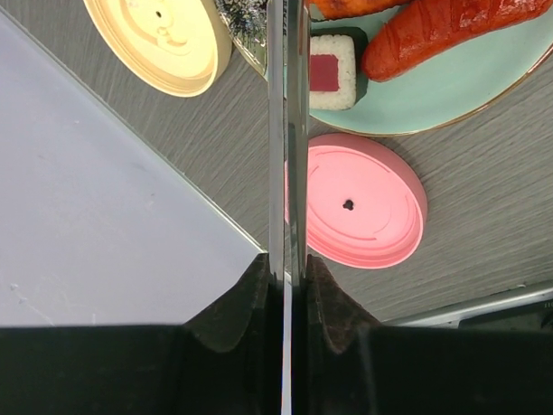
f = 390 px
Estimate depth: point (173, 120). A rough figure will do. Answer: approx. 37 centimeters
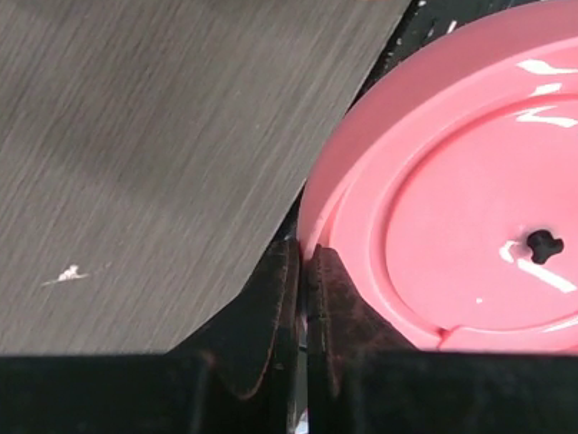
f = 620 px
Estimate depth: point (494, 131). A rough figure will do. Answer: approx. 13 centimeters
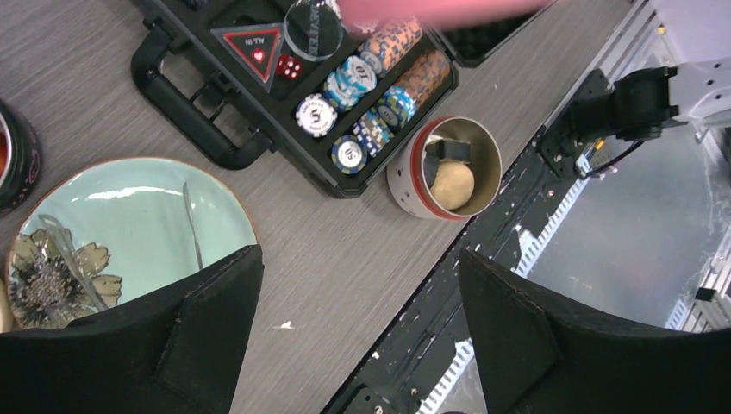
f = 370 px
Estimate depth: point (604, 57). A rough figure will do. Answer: approx. 63 centimeters
